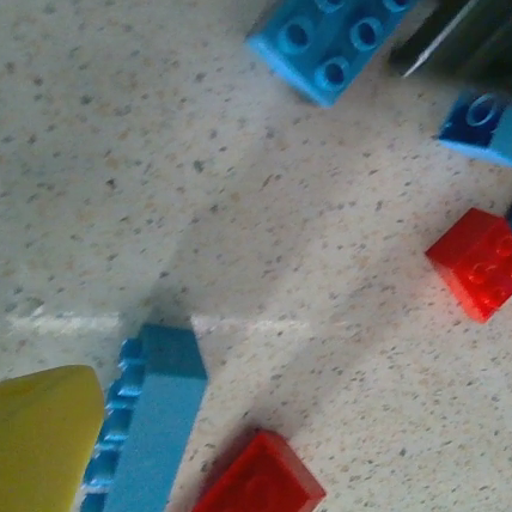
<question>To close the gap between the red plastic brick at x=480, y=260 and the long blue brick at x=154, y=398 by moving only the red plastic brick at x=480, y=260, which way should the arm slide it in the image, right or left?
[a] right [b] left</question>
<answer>[b] left</answer>
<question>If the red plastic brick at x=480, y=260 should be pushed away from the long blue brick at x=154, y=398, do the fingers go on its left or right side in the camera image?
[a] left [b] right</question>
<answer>[a] left</answer>
